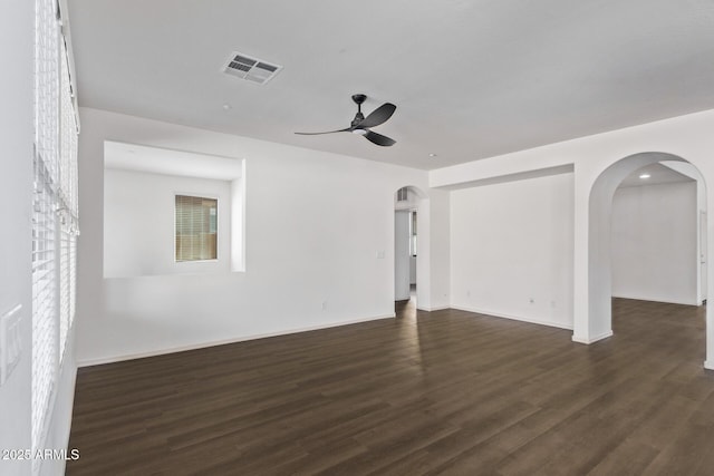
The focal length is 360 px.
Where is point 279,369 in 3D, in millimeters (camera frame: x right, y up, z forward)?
(-841, -1427, 3922)

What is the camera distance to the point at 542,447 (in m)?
2.47

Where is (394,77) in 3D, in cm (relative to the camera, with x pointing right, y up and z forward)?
(33, 142, 320)

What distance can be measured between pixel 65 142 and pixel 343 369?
312 cm

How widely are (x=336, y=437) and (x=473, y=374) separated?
1839 millimetres

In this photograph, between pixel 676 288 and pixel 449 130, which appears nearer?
pixel 449 130

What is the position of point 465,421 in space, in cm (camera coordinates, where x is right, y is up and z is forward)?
(85, -143, 281)

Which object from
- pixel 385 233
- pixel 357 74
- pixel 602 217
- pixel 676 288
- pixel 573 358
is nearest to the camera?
pixel 357 74

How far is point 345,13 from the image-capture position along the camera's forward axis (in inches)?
92.0

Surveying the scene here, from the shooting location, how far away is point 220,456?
236 cm

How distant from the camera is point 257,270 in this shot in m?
5.13

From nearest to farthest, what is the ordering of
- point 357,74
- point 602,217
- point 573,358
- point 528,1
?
1. point 528,1
2. point 357,74
3. point 573,358
4. point 602,217

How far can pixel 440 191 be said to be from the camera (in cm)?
743

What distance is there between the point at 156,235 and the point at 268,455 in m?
6.21

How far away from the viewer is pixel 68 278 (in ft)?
9.00

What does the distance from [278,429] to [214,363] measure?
173cm

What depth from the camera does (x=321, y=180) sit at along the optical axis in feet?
19.0

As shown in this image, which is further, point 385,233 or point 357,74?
point 385,233

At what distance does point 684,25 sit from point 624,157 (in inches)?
97.6

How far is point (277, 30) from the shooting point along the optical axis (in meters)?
2.52

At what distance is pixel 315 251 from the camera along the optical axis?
224 inches

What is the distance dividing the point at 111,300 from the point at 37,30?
373 cm

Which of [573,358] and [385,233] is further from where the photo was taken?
[385,233]
